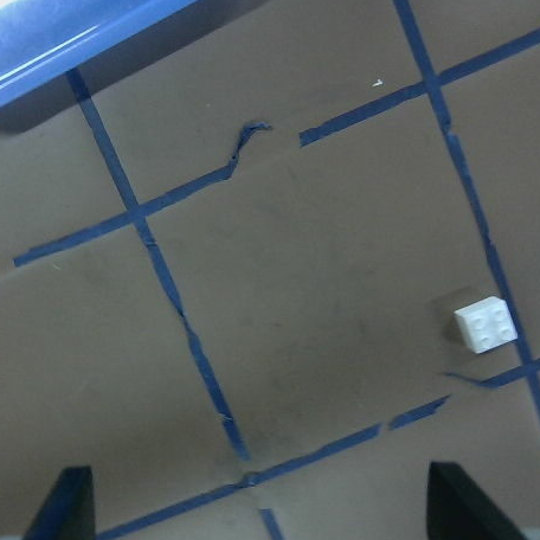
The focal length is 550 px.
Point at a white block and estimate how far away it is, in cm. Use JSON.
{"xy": [487, 326], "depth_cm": 41.0}
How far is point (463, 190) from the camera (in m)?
0.417
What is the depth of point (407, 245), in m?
0.423
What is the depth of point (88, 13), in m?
0.398
